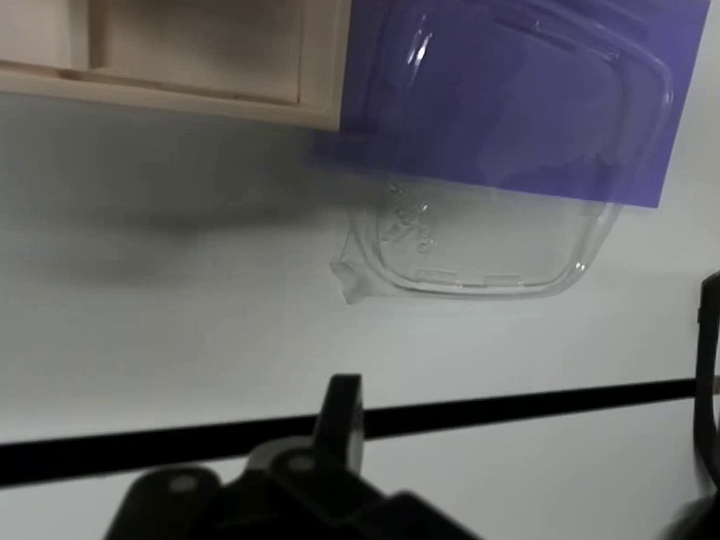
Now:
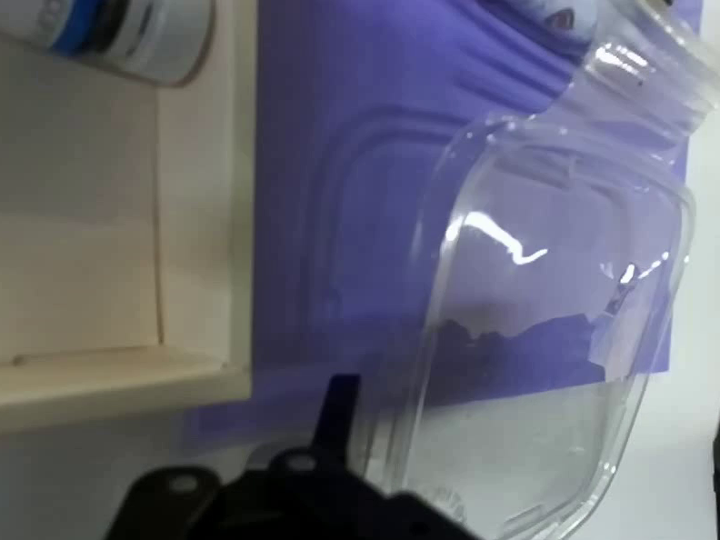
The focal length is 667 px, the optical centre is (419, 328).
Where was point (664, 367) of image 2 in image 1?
[650, 204]
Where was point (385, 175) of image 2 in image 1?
[431, 28]
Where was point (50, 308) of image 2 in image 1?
[249, 73]
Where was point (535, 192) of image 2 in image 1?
[544, 53]
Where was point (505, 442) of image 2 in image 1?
[498, 222]
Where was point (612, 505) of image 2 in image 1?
[582, 298]
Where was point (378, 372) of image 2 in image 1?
[413, 150]
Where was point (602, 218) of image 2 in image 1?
[601, 81]
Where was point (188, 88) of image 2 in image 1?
out of view
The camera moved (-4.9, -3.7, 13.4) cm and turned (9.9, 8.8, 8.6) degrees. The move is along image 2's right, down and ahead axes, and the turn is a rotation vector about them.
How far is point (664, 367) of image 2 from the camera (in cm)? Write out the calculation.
Same point in image 1: (650, 204)
Lens distortion: small
Corrected for the turn = (650, 204) rotated by (-9.9, -8.8, -8.6) degrees = (526, 299)
Disparity in x = 526 - 664 = -138 px
Pixels from centre = 526 - 419 = 107 px
Depth = (focal length * move right - pixels from centre * move ahead) / disparity = (667 * (-4.9) - 107 * 13.4) / (-138) = (-3268.3 - 1433.8) / (-138) = -4702.1 / (-138) = 34.1 cm
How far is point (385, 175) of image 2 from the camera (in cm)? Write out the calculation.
Same point in image 1: (431, 28)
Lens distortion: small
Corrected for the turn = (431, 28) rotated by (-9.9, -8.8, -8.6) degrees = (296, 164)
Disparity in x = 296 - 385 = -89 px
Pixels from centre = 296 - 419 = -123 px
Depth = (focal length * move right - pixels from centre * move ahead) / disparity = (667 * (-4.9) - (-123) * 13.4) / (-89) = (-3268.3 - (-1648.2)) / (-89) = -1620.1 / (-89) = 18.2 cm
